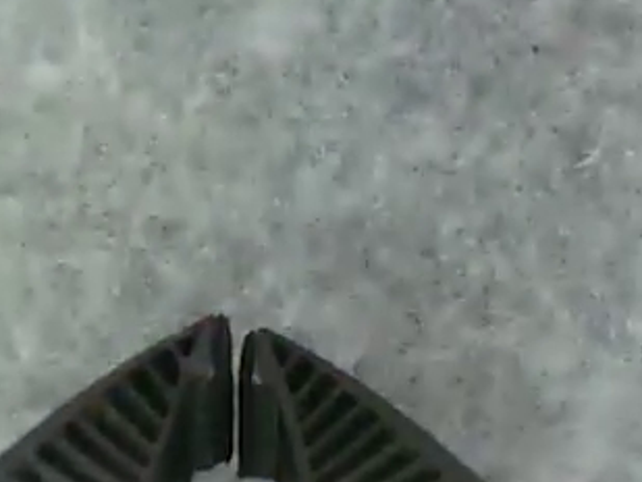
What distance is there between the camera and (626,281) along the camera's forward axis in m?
0.142

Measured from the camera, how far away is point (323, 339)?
0.134 metres

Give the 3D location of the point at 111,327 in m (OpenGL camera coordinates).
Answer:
(-0.029, -0.012, -0.129)

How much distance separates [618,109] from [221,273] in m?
0.065

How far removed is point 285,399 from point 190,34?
0.055 m

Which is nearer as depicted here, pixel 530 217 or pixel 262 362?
pixel 262 362

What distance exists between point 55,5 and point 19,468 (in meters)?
0.065

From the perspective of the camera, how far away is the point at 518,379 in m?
0.139

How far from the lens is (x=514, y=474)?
138mm

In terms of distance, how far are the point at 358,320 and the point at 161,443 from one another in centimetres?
4.1

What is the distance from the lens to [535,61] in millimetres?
141

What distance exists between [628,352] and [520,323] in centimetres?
1.7

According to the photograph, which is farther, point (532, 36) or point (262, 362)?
point (532, 36)

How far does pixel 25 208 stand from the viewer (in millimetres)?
128

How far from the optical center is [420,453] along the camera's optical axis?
10.2cm

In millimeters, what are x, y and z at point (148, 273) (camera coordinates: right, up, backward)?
(-24, -4, -130)

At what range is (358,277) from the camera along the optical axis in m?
0.135

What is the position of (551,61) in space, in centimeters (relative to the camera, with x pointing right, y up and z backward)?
(3.5, 2.7, -14.1)

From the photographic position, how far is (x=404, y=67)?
13.7 cm
